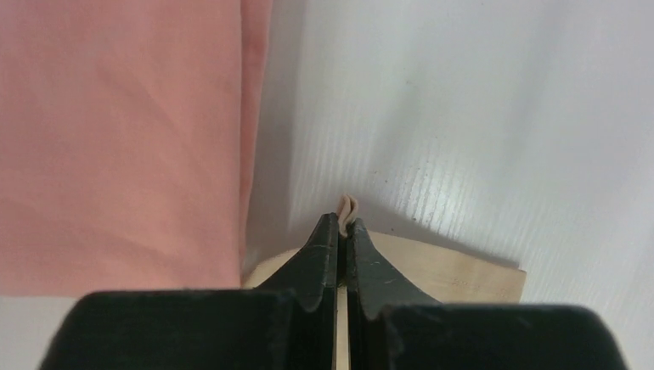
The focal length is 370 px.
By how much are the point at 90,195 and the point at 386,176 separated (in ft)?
0.452

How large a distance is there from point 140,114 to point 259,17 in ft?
0.201

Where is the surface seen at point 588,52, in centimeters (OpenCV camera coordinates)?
(14.4, -7.3, 19.3)

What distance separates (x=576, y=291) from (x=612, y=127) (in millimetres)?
105

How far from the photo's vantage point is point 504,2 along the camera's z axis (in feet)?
0.605

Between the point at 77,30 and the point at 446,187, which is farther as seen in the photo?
the point at 446,187

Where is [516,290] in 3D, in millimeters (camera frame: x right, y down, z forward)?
(117, 65, 221)

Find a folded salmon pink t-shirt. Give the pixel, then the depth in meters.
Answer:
(104,129), 0.138 meters

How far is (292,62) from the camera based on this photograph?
18.6 centimetres

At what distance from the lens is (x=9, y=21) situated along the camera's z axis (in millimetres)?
129

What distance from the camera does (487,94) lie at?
195 millimetres

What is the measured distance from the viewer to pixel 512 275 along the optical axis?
21.9 cm

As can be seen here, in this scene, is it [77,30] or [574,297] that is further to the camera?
[574,297]

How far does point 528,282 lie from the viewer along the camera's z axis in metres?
0.225

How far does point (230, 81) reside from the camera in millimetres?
141

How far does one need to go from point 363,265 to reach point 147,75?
0.104 metres

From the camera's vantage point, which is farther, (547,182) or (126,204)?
(547,182)

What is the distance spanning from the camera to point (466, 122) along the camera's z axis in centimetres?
19.8
